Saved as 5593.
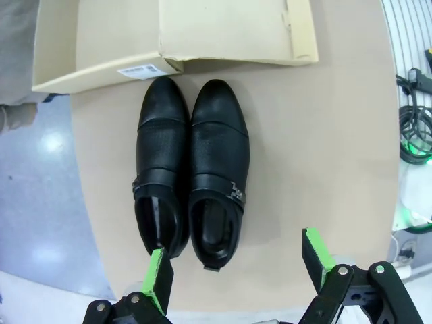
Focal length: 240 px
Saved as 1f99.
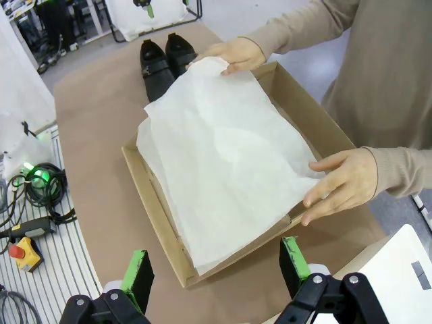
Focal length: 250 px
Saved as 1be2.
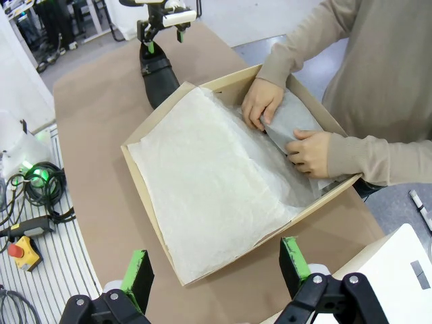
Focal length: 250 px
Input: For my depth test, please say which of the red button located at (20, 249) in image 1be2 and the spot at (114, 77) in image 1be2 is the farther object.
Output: spot at (114, 77) in image 1be2
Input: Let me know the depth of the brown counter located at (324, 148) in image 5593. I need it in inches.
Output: 14.7
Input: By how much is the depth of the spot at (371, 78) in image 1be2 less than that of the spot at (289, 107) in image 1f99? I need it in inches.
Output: 7.2
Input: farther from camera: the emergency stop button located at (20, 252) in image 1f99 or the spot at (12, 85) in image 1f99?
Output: spot at (12, 85) in image 1f99
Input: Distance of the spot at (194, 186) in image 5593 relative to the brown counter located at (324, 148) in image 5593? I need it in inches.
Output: 8.6
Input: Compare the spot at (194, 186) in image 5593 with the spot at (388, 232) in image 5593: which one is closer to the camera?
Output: spot at (194, 186) in image 5593
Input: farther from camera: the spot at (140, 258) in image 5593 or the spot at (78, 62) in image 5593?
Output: spot at (140, 258) in image 5593
